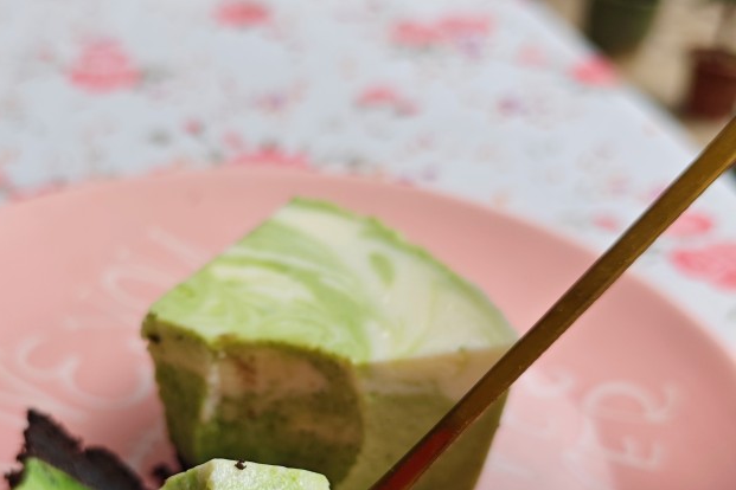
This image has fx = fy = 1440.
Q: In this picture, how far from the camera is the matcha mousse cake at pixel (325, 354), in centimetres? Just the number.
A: 27.7
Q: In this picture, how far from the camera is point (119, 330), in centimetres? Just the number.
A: 32.3
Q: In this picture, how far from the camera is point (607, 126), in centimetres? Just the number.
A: 40.6
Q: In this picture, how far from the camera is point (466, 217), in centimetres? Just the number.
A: 34.1
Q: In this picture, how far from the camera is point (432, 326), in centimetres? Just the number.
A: 28.1
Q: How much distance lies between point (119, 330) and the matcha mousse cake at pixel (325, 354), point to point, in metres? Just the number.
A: 0.064
